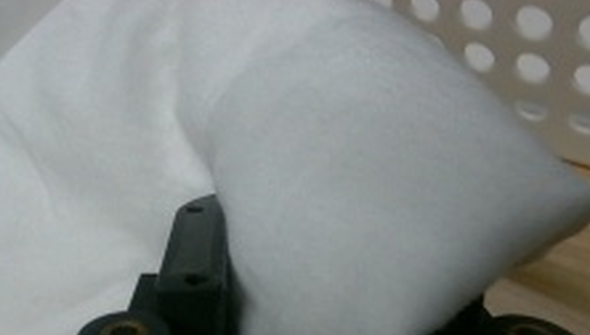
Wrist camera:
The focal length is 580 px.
Which has more distance from the camera: point (296,190) or point (259,1)?
point (259,1)
What distance is the cloth at pixel (338,206) from the camera at in cm? Leave out the unit.
7.9
I'd like the distance from the camera to point (447,283). [cm] Leave out the unit.
7.2
What's the z-distance of point (195,232) from the camera in cm? Leave out the unit.
8.7
how far between point (296,190) and the cloth at pixel (338,206)
[cm] Leave out the unit.
0.7
Guess how far point (259,291) is from the lens. [cm] Leave out the unit.
8.2
How far from the camera would you say point (253,65) is in cm? Leave out the unit.
9.8
